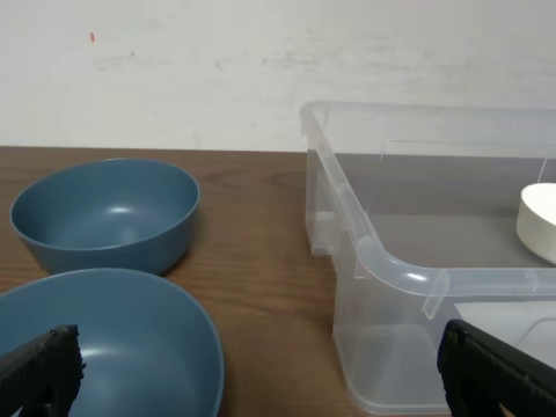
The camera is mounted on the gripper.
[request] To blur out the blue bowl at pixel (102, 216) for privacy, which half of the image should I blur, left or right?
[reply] left
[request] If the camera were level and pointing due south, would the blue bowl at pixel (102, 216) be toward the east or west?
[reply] east
